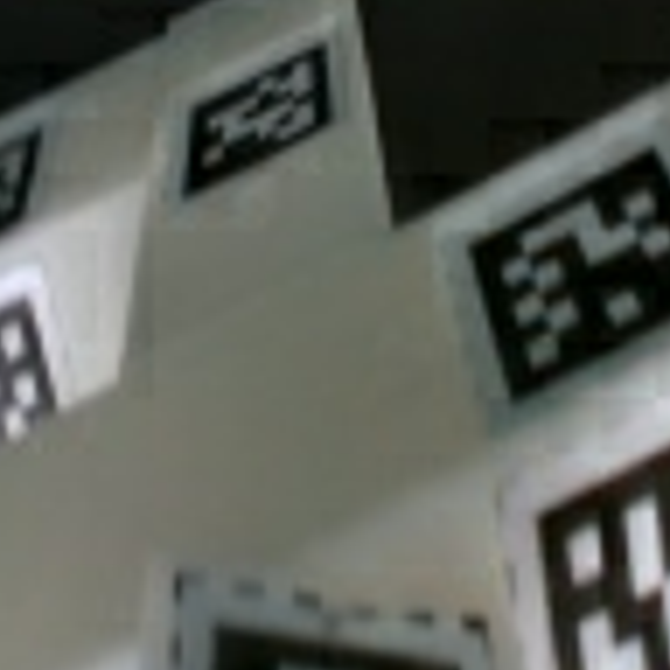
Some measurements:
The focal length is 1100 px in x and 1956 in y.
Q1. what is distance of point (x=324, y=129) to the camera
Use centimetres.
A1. 13.9 cm

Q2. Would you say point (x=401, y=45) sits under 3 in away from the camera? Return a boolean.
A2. false

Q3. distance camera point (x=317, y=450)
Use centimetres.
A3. 9.8 cm

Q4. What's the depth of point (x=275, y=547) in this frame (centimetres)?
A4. 9.3 cm

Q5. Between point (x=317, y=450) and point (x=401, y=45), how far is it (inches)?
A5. 3.6 in

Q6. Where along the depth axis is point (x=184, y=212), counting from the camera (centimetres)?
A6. 14.0 cm

